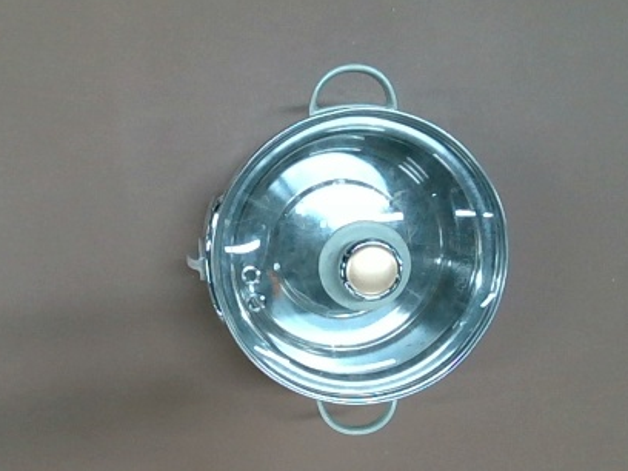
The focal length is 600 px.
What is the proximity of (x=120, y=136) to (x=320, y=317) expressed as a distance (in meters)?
0.267

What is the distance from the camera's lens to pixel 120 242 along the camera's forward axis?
1.949ft

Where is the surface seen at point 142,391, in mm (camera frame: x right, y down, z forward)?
(-182, 165, 606)

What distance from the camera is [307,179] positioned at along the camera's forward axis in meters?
0.579

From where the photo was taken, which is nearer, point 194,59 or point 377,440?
point 194,59

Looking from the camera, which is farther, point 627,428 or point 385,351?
point 627,428

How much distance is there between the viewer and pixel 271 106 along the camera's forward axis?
601 millimetres

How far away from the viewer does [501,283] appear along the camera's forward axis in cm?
50.3

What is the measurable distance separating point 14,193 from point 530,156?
52.2 cm

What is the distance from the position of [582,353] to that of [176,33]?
533mm

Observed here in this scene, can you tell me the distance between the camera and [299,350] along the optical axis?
0.528 meters

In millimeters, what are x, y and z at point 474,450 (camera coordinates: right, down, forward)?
(174, 234, 647)

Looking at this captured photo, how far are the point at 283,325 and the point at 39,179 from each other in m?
0.287

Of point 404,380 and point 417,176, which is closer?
point 404,380

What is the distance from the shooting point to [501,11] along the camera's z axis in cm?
61.8

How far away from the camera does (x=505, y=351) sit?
643 millimetres

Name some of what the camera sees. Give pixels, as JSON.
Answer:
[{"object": "glass lid", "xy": [354, 270]}]

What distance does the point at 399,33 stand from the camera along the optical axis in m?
0.610
